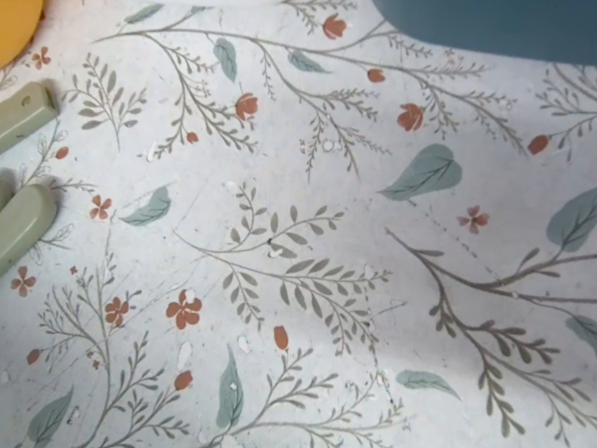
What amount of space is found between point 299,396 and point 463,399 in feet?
0.220

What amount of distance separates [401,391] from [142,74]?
0.193 metres

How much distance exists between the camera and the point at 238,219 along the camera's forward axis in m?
0.216

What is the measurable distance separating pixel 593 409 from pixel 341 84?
0.524 feet

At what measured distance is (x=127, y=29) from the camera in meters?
0.254

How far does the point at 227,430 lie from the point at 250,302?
5.3cm

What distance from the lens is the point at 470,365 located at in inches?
6.95

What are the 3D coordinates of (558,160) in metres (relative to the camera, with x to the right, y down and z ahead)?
(0.104, -0.024, 0.180)

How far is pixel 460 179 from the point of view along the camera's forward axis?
0.190 metres

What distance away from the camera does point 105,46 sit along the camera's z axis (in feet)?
0.839

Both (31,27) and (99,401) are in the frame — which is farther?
(31,27)

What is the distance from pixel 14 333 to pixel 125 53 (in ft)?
0.481

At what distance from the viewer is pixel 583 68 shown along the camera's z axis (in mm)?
183

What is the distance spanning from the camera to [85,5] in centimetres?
26.5

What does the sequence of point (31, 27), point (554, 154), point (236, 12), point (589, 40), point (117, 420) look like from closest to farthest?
point (589, 40) < point (554, 154) < point (117, 420) < point (236, 12) < point (31, 27)

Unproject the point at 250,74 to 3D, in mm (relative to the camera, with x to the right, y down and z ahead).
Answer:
(-23, -67, 227)

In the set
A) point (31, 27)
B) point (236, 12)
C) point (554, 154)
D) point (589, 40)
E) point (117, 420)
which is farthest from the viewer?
point (31, 27)

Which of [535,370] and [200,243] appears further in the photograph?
[200,243]

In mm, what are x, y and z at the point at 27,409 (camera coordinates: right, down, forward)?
(-133, 86, 231)

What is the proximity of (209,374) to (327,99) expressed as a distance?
5.03 inches

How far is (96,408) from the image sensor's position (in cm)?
22.0

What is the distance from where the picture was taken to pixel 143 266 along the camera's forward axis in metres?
0.226

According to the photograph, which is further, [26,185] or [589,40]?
[26,185]
